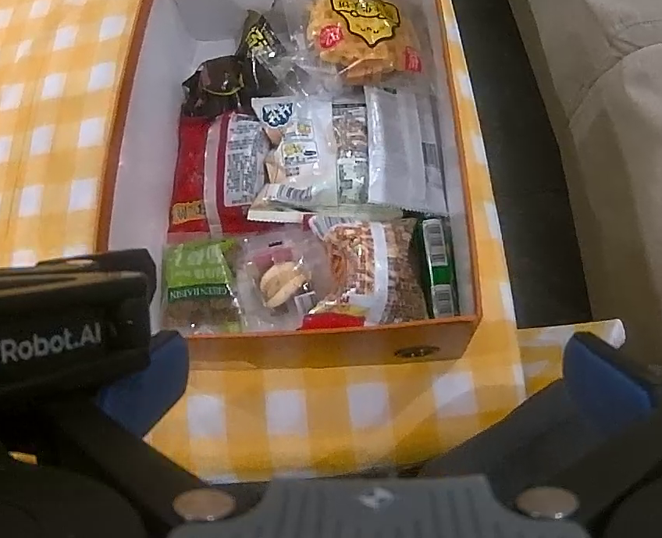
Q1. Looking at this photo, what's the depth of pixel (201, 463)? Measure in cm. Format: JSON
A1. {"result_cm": 39.1}

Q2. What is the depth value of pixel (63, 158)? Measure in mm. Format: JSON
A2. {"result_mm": 487}

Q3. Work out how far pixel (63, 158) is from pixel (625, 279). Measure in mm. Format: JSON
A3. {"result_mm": 545}

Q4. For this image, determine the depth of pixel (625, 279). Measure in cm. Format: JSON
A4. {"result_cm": 52.5}

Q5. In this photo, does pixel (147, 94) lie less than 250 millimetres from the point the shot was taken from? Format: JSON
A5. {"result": false}

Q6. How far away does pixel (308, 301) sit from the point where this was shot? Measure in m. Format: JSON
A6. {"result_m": 0.386}

